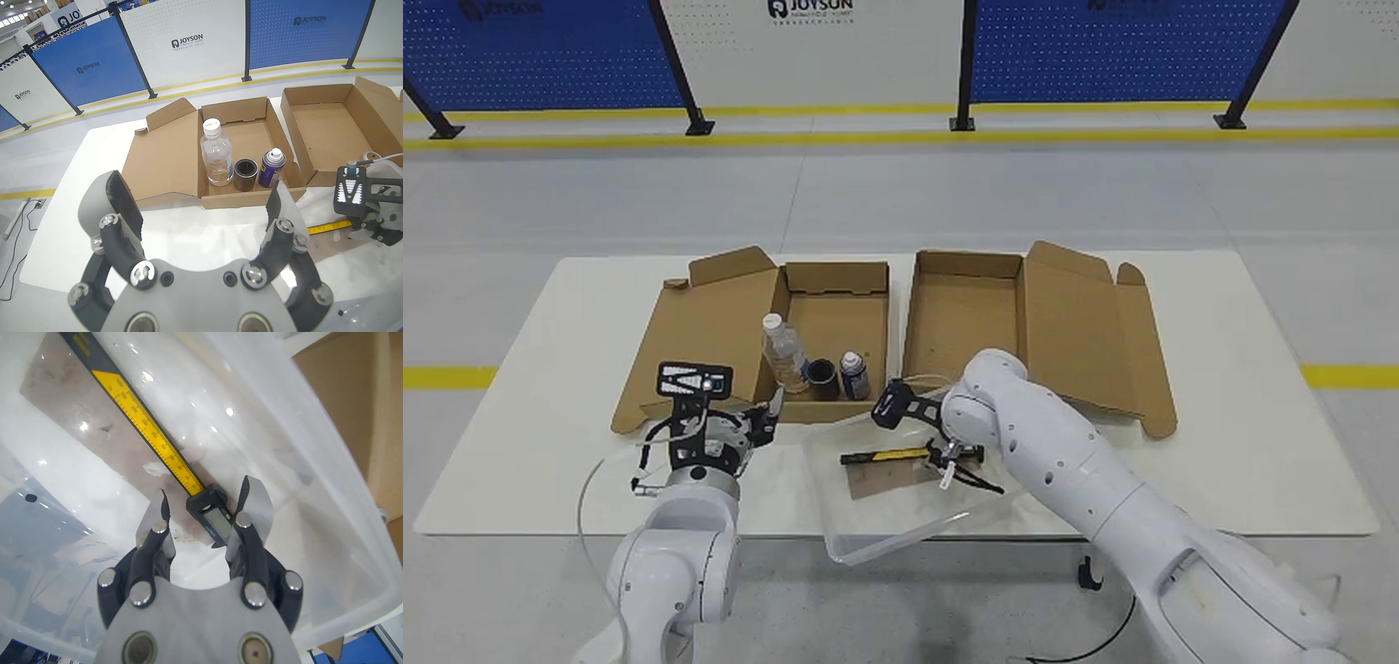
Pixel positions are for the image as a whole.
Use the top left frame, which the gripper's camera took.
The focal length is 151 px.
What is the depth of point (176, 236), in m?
0.345
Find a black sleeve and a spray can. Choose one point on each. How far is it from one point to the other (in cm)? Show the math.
Black sleeve: at (246, 170), depth ~ 34.0 cm
Spray can: at (271, 168), depth ~ 29.5 cm
Difference in the image plane ~ 3.6 cm
Depth difference = 34.0 - 29.5 = 4.5 cm
Total distance = sqrt(difference in the image plane**2 + depth difference**2) = sqrt(3.6**2 + 4.5**2) = 5.8 cm
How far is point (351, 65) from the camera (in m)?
1.897
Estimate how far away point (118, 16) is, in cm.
162.5
